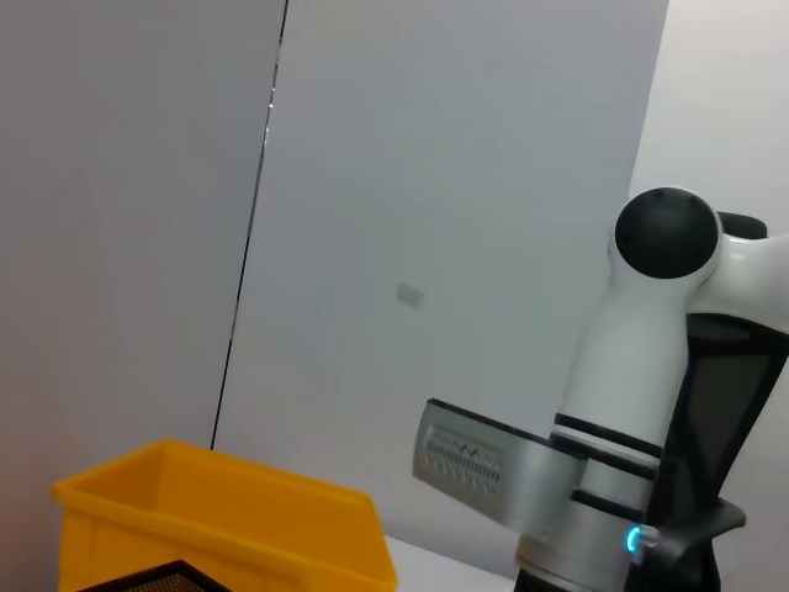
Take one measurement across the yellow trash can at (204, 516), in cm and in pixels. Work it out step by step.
Physical size ≈ 22.1 cm
Opposite edges: (64, 516), (376, 516)
Apparent size = 376 - 64 = 312 px
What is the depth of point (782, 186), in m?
2.16
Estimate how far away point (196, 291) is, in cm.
77.8
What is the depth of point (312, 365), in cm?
85.4
